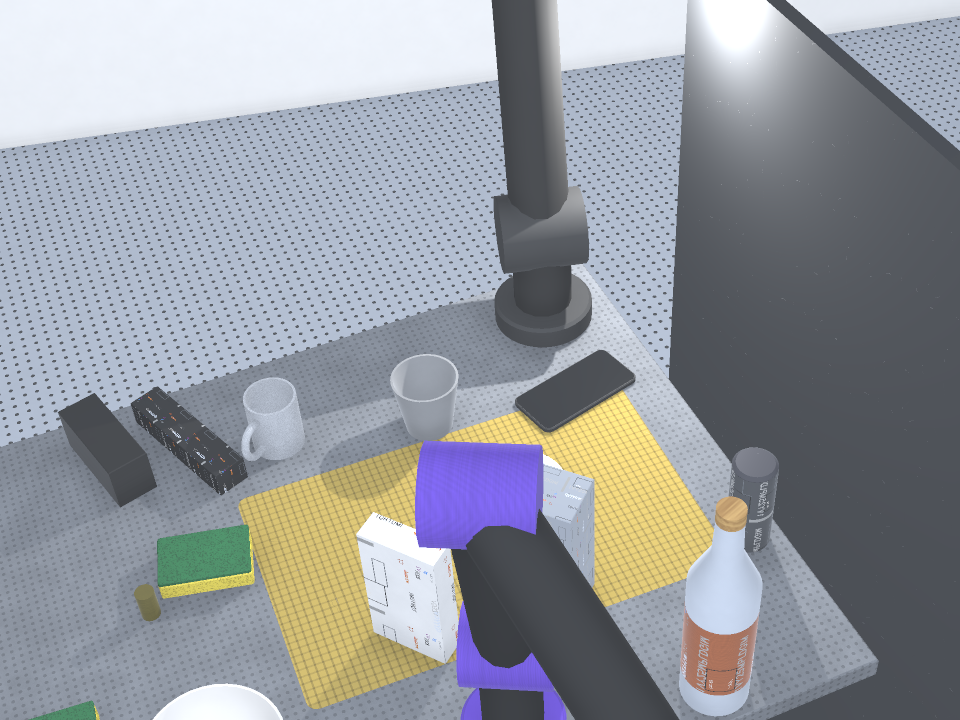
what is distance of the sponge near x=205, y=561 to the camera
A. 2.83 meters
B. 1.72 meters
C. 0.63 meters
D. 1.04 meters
B

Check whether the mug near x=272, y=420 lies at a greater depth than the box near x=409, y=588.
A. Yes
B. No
A

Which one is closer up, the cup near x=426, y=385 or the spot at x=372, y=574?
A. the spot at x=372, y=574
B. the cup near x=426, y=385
A

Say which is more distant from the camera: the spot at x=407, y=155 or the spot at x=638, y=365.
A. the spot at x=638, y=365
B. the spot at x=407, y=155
B

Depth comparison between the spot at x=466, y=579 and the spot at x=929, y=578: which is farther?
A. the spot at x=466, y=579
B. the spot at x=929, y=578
B

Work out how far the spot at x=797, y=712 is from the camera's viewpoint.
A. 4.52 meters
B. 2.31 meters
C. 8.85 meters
B

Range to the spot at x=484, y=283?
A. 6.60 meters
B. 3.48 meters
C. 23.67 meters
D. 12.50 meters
B

